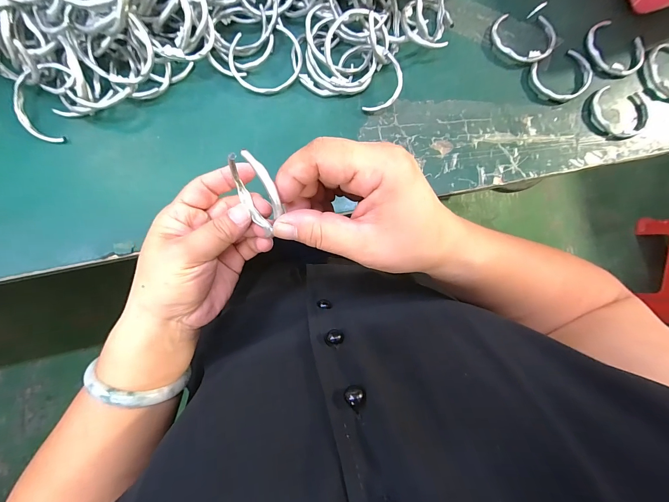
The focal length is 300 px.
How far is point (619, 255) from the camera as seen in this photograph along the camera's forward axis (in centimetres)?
108.1

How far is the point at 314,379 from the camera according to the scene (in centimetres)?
16.6

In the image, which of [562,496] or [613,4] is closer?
[562,496]

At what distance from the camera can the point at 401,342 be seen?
18.2cm

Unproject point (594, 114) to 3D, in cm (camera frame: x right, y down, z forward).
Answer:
(27.7, -14.5, 31.7)

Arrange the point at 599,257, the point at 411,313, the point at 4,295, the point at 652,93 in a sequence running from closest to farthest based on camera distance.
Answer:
1. the point at 411,313
2. the point at 652,93
3. the point at 4,295
4. the point at 599,257

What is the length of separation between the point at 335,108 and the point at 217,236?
18.1cm

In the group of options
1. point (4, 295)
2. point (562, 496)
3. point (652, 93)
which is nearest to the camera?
point (562, 496)

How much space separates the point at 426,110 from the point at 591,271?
210 mm

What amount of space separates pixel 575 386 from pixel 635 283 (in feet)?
4.54

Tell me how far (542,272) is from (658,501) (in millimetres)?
145

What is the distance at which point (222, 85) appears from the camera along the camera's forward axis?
289 millimetres

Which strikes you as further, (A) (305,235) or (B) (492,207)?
(B) (492,207)

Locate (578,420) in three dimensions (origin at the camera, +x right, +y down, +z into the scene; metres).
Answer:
(0.111, 0.077, 0.135)

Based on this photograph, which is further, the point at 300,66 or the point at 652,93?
the point at 652,93

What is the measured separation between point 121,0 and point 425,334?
0.32 meters

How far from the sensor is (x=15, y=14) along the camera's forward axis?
0.24m

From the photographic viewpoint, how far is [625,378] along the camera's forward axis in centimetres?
16.0

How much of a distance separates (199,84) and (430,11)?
0.25 meters

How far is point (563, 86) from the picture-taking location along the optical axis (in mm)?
319

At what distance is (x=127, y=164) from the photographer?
10.88 inches

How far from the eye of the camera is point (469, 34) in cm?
31.7

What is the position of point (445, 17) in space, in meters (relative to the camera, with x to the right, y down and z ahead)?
(0.115, -0.243, 0.310)
